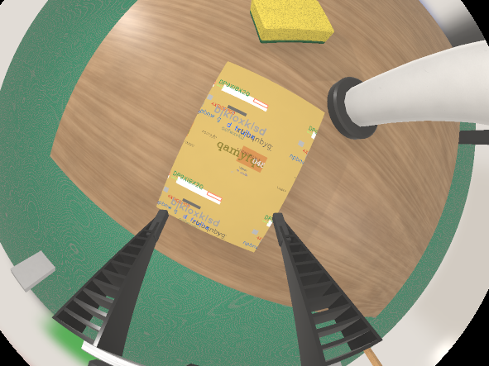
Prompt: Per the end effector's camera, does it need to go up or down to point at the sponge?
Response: Up

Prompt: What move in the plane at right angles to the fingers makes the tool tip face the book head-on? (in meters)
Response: Right 0.018 m, up 0.031 m

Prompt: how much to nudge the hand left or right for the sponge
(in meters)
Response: Right 0.083 m

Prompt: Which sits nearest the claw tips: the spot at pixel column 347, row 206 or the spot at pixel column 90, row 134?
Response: The spot at pixel column 347, row 206

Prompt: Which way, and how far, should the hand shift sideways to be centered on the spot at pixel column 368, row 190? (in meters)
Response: Right 0.224 m

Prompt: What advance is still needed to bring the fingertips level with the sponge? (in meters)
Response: 0.110 m

